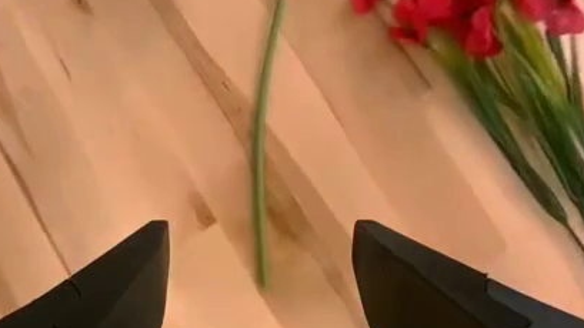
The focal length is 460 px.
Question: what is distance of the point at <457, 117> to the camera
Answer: Approximately 284 mm.

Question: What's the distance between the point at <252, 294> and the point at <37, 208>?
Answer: Approximately 133 mm.

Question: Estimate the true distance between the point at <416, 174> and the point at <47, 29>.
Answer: Approximately 234 mm.

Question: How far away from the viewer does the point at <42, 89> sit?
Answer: Approximately 256 mm.

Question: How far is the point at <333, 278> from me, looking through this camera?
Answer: Approximately 267 mm.

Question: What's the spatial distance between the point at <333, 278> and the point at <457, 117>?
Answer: Approximately 118 mm.

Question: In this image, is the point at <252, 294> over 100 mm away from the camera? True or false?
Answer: True.

